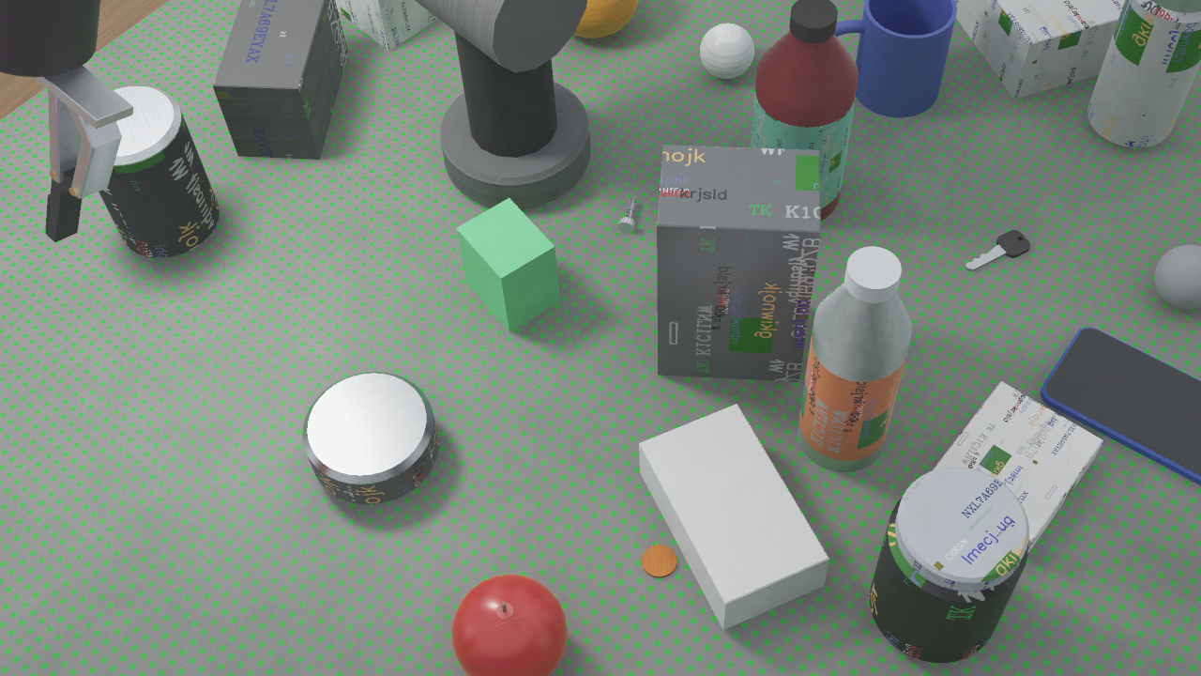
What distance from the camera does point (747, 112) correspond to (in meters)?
1.100

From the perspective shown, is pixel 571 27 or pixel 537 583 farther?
pixel 571 27

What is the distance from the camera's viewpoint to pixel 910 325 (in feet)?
2.702

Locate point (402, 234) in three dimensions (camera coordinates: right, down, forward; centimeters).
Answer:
(-14.7, -7.7, 104.3)

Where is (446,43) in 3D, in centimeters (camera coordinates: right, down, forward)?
(-12.7, -24.1, 115.7)

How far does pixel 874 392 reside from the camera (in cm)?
83.8

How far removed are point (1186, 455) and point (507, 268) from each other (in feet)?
1.497

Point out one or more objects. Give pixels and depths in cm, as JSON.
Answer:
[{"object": "mug", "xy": [901, 59], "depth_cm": 104.2}, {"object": "box", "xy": [1026, 453], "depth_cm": 89.0}]

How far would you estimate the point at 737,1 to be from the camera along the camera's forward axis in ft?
3.847

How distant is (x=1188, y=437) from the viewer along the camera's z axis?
91.1 centimetres

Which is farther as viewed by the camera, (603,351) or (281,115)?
(281,115)

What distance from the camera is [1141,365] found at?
94.4 cm

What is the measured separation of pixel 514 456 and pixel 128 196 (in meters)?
0.326

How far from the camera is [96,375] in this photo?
98.1 centimetres

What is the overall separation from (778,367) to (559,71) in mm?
337

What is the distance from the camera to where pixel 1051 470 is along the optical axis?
88.2 cm

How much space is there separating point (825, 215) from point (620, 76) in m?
0.213

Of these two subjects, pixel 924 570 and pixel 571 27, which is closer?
pixel 924 570
